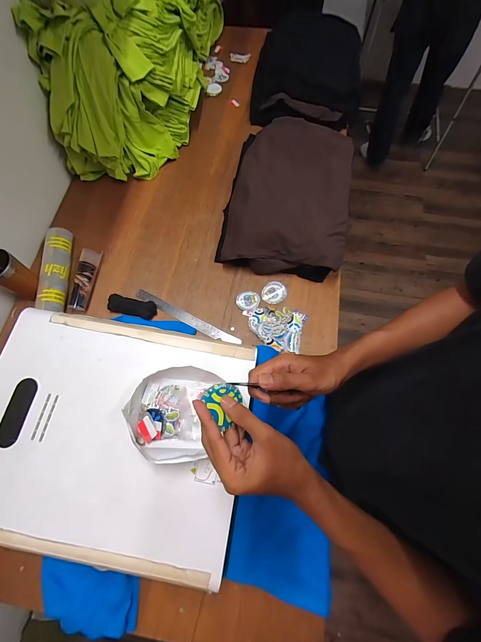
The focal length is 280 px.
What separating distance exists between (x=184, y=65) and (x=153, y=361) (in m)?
0.96

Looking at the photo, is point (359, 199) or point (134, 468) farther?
point (359, 199)

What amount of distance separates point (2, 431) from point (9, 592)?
355 millimetres

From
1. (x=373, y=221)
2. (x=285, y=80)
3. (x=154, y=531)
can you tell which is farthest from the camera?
(x=373, y=221)

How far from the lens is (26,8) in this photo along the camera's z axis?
2.273ft

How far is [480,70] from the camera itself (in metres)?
1.82

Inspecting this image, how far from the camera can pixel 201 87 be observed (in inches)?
40.03

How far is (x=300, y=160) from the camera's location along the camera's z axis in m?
0.87

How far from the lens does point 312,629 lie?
0.55m

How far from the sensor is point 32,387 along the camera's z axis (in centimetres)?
54.0

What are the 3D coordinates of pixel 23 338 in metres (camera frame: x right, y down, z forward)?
(-0.436, 0.036, 0.567)

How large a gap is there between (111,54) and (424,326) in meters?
0.95

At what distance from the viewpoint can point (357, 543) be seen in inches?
11.58

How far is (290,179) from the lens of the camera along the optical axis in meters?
0.87

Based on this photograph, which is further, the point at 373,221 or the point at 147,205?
the point at 373,221

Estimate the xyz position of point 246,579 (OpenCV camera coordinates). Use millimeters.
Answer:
(12, 490, 534)

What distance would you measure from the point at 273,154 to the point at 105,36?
1.666ft

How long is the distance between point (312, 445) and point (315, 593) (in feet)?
0.88

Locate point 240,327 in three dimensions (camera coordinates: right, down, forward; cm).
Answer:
(0.1, 1.8, 75.7)

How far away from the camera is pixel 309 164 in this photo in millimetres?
875

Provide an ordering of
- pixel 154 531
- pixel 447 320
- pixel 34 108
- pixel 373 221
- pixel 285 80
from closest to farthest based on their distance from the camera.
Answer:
pixel 447 320 < pixel 154 531 < pixel 34 108 < pixel 285 80 < pixel 373 221

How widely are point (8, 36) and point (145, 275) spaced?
0.66m
